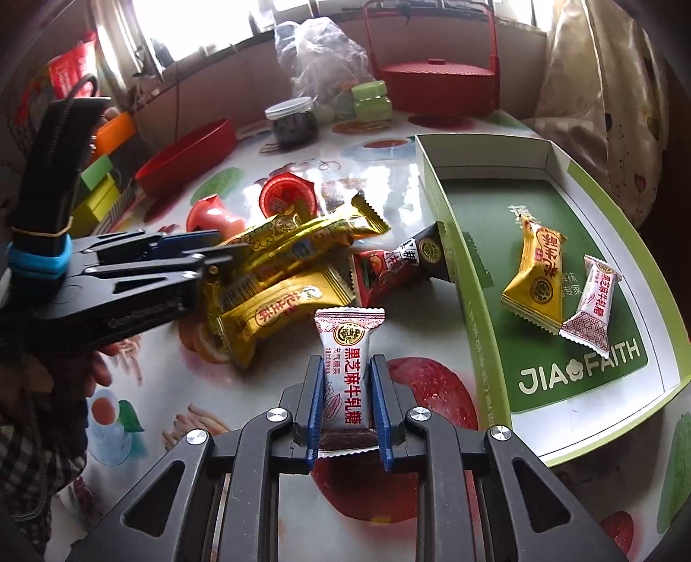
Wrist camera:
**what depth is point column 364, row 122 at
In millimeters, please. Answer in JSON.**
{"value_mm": 324}

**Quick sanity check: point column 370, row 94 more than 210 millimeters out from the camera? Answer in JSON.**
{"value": true}

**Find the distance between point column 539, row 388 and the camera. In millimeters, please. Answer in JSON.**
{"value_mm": 100}

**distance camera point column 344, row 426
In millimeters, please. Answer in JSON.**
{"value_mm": 99}

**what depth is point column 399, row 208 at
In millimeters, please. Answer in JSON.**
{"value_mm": 198}

